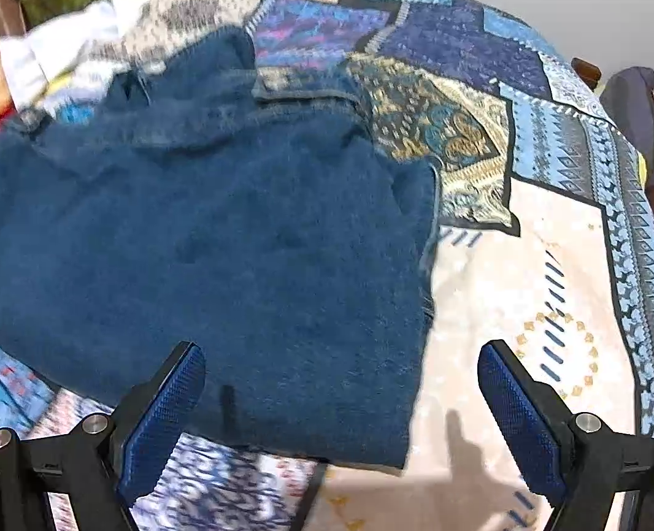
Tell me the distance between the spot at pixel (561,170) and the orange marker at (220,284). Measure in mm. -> I can't answer that: there isn't an orange marker in the photo.
Could you estimate how far the spot at pixel (564,346) is from the camera? Measure in mm. -> 182 millimeters
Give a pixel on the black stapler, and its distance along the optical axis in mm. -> I can't see the black stapler here.
What's the camera's distance to the spot at pixel (78,379)? Measure in mm. -> 179 millimeters
